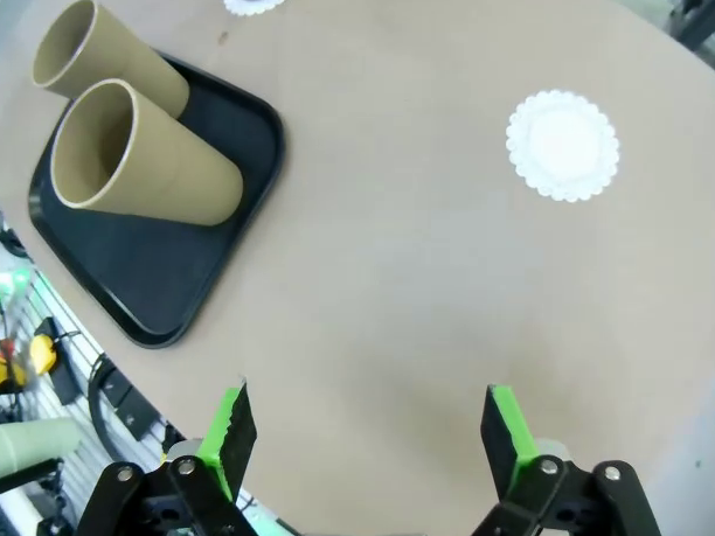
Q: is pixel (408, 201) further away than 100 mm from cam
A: Yes.
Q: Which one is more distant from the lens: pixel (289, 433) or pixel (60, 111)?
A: Pixel (60, 111), by depth.
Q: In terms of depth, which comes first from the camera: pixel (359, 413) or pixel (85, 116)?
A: Should be pixel (85, 116).
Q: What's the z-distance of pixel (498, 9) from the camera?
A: It's 328 mm away.
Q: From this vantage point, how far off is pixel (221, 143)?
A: 378 mm from the camera.
